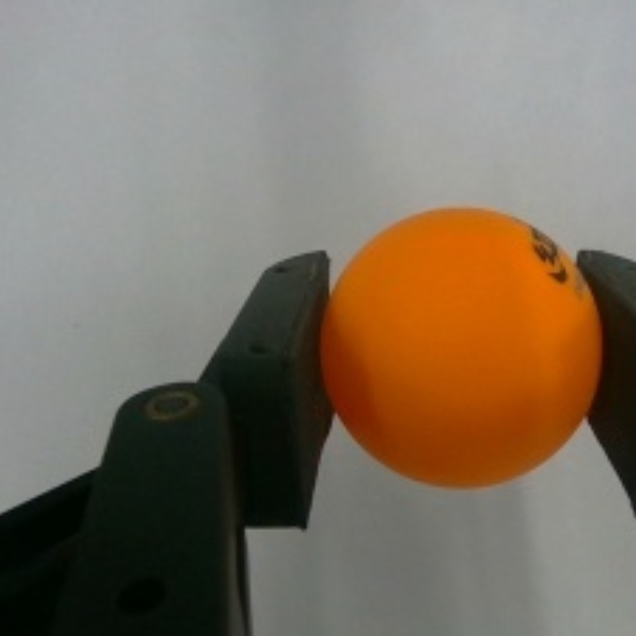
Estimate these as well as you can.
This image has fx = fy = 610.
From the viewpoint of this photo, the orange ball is 8 cm away.
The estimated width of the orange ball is 4 cm.
